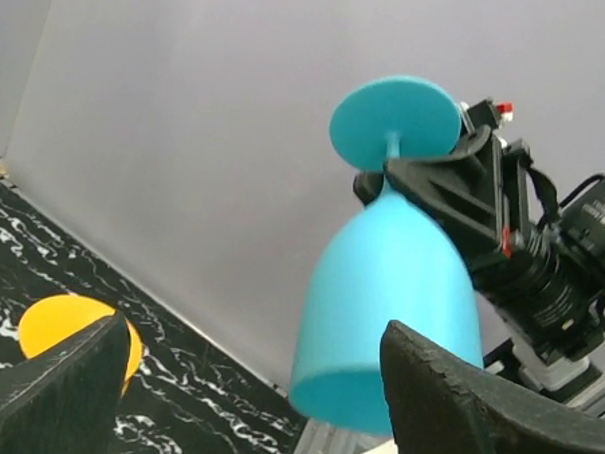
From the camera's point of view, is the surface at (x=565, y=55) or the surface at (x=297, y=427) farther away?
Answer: The surface at (x=297, y=427)
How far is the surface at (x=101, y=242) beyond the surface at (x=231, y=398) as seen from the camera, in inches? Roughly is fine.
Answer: ~5 inches
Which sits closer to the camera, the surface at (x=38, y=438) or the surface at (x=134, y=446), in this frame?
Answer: The surface at (x=38, y=438)
